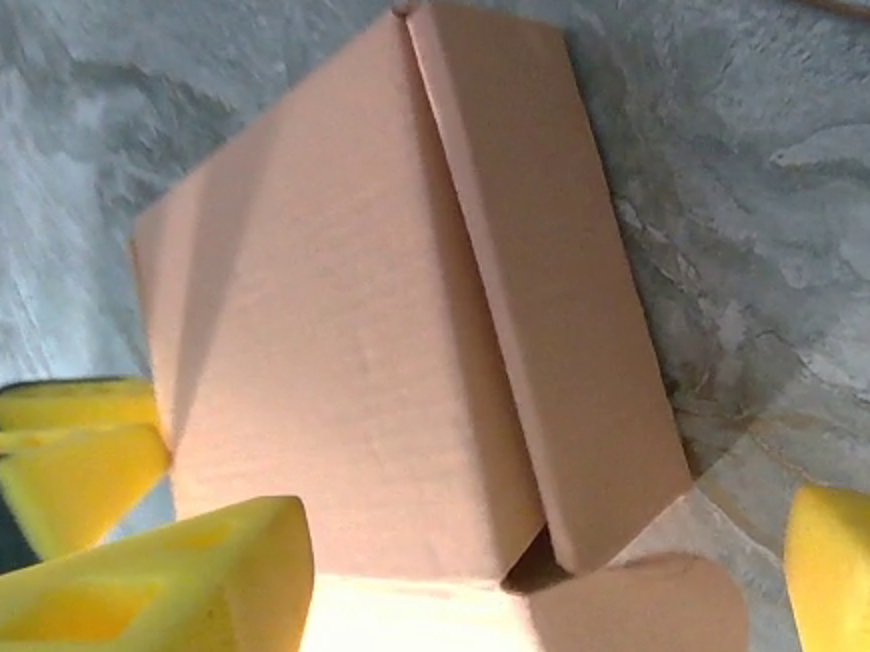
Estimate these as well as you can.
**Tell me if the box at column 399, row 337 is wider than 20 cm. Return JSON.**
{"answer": false}

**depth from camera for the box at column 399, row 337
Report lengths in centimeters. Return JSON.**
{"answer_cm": 14.2}

